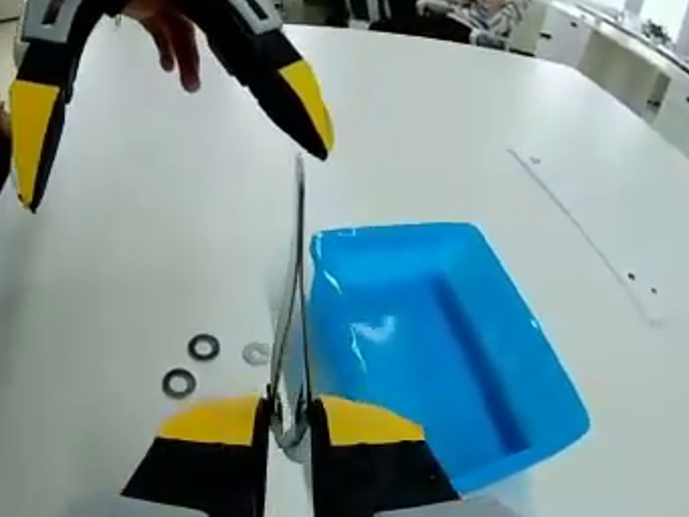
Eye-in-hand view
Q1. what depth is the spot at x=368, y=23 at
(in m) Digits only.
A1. 2.172

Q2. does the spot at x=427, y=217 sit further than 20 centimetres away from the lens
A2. yes

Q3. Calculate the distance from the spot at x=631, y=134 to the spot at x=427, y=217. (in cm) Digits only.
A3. 64.8

